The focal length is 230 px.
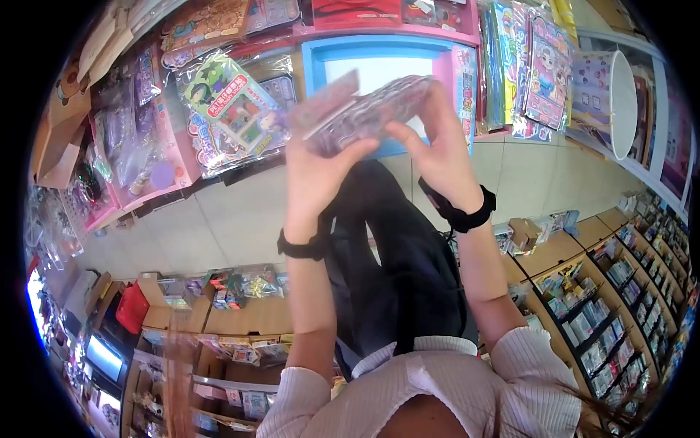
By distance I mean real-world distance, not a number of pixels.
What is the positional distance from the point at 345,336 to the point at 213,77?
476 millimetres

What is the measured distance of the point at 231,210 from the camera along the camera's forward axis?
4.245ft

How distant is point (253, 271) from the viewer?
4.112 ft

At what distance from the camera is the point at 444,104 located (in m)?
0.160

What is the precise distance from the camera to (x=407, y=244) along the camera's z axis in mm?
540

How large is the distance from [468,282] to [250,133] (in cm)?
36.9

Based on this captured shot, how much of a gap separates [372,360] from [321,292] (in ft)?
0.618

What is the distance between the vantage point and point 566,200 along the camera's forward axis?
1.426 metres

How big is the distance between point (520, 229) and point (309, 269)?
156.1 cm

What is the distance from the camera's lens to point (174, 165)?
8.81 inches

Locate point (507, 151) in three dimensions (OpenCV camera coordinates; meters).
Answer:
(0.886, -0.462, 1.140)

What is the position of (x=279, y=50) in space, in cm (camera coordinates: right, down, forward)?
(-10.8, -22.1, 20.4)

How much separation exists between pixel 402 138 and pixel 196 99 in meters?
0.245

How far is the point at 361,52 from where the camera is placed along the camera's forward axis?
22.8 centimetres

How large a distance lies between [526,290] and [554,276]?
442 mm

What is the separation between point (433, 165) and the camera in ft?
0.624

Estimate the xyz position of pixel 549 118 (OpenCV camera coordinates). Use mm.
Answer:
(277, -161, 221)

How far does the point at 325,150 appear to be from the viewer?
0.621ft
